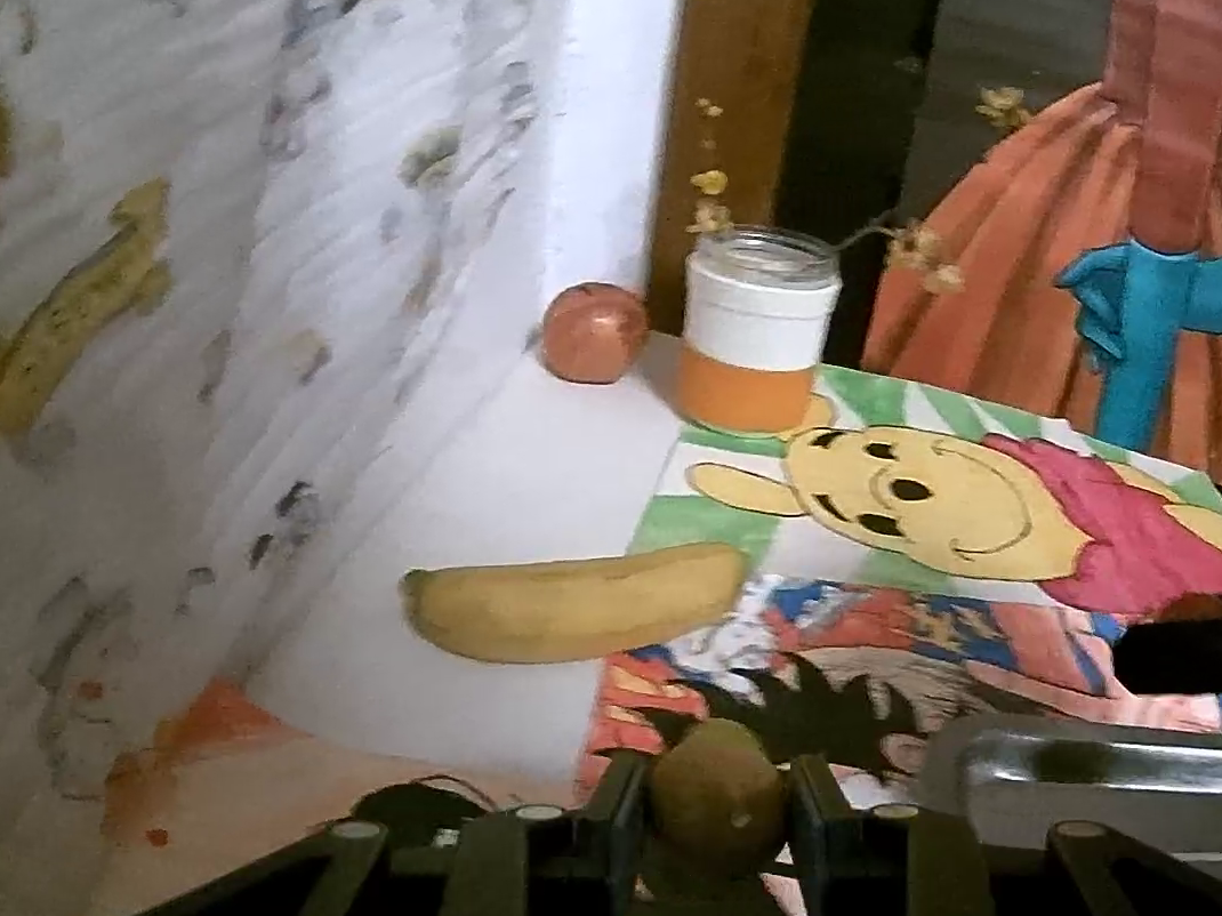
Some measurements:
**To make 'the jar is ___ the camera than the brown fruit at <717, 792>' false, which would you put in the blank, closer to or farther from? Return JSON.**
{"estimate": "closer to"}

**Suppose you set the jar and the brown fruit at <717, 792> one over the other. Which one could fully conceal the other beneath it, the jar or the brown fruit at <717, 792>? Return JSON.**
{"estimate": "the jar"}

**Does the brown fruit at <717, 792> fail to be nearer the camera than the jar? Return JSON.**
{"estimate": "no"}

